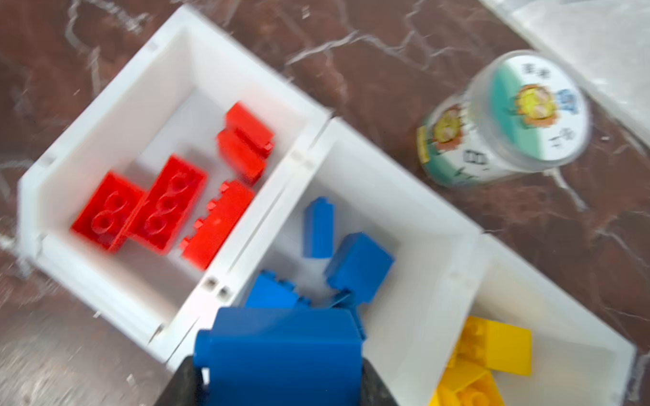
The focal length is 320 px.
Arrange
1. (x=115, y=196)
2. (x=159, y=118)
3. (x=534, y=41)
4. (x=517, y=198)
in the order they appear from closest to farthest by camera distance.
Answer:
(x=115, y=196), (x=159, y=118), (x=517, y=198), (x=534, y=41)

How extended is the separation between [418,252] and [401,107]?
0.469 ft

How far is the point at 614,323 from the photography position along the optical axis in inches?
13.89

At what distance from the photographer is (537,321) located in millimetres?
264

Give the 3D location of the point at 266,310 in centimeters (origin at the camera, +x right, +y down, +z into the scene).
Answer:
(-1.8, 3.0, 9.7)

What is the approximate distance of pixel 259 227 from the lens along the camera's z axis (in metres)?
0.187

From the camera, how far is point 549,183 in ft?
1.183

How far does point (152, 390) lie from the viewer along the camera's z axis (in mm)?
224

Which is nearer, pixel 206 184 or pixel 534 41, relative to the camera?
pixel 206 184

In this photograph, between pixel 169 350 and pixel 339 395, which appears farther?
pixel 169 350

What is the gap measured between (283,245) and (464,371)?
154 mm

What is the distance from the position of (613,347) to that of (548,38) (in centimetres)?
30.8

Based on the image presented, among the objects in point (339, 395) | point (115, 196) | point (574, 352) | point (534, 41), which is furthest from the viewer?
point (534, 41)

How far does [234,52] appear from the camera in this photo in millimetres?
201

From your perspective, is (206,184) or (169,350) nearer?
(169,350)

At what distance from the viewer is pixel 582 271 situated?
0.353 metres

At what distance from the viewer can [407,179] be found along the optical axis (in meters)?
0.221

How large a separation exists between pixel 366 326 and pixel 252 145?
0.152 metres

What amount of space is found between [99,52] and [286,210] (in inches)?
8.65

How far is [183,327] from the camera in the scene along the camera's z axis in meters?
0.177

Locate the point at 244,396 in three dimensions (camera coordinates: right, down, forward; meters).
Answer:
(-0.021, 0.047, 0.084)

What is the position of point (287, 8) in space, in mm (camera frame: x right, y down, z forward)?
(-38, -179, 308)

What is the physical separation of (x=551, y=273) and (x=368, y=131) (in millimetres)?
209
